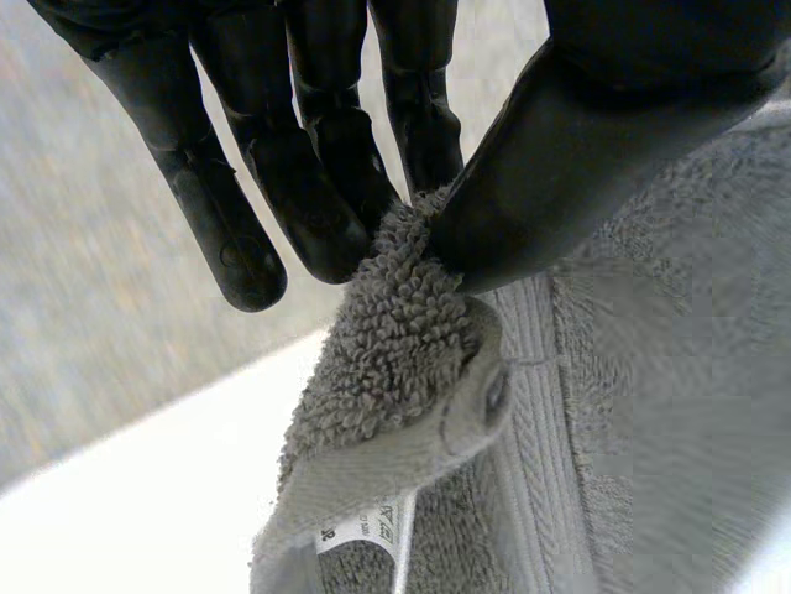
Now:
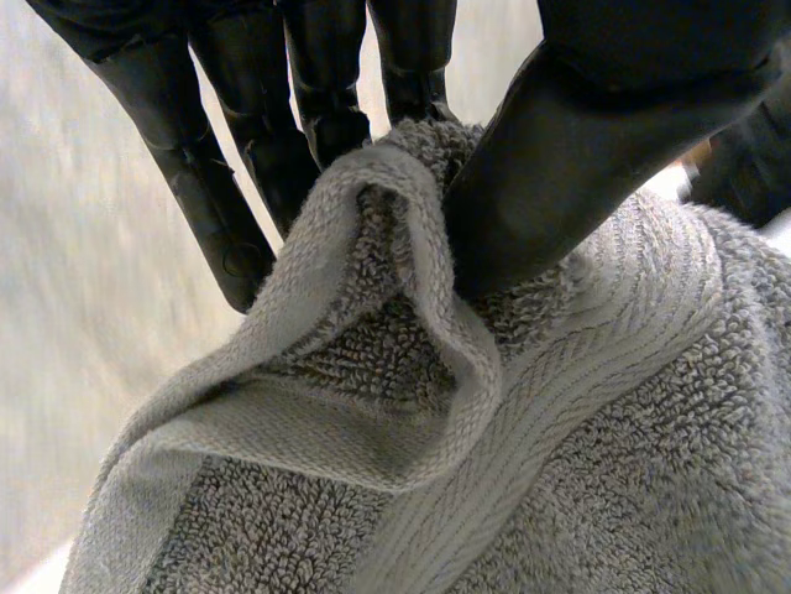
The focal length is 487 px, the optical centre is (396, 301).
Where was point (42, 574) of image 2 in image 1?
[296, 349]
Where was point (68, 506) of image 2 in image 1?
[312, 312]
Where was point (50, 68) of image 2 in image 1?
out of view
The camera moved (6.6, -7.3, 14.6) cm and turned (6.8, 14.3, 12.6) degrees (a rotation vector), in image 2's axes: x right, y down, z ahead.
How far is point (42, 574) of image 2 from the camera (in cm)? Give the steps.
In image 1: (296, 349)
Lens distortion: small
Corrected for the turn = (296, 349) rotated by (-6.8, -14.3, -12.6) degrees = (178, 452)
Shift in x = 178 − 42 = 136 px
Pixels from centre = 178 − 396 = -218 px
Depth = (focal length × move right − pixels from centre × move ahead) ÷ shift = (487 × 6.6 − (-218) × 14.6) ÷ 136 = (3214.2 − (-3182.8)) ÷ 136 = 6397 ÷ 136 = 47.0 cm
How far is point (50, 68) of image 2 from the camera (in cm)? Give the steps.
In image 1: out of view, so can't triangulate
Depth ≈ 52.7 cm
